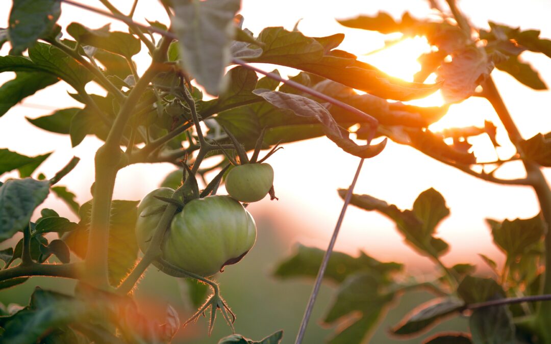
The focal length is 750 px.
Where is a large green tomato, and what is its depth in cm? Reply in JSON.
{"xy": [210, 235], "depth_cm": 52.0}
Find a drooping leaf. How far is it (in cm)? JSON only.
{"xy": [334, 65], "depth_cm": 51.4}
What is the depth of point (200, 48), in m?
0.36
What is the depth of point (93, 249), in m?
0.51
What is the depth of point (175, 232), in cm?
51.4
